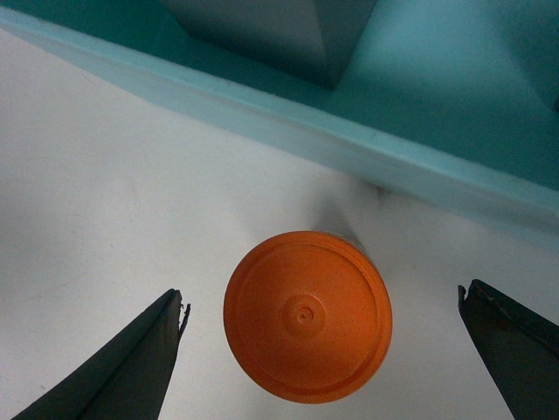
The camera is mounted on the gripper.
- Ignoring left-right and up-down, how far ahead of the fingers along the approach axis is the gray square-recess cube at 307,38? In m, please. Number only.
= 0.071
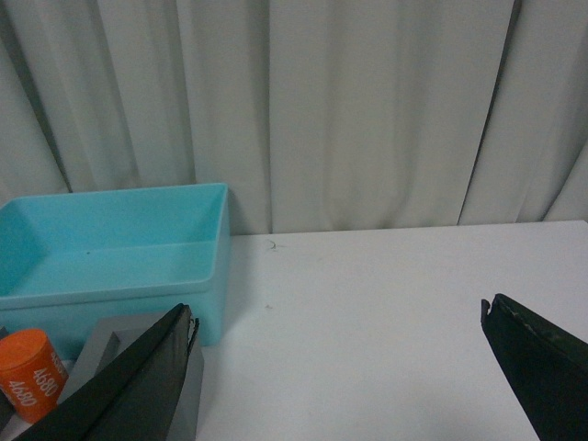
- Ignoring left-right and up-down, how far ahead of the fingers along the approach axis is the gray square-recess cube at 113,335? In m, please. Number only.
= 0.162
